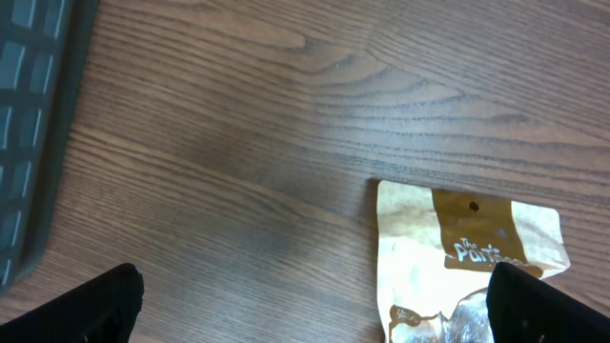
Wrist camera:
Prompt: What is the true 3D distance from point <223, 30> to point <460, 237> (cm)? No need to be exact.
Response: 25

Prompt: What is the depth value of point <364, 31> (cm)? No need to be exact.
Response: 24

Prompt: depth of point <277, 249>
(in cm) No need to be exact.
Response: 26

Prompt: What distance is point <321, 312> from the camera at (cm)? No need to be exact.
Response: 27

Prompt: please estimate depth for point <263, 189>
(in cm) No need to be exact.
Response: 26

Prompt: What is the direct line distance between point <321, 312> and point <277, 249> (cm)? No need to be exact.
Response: 7

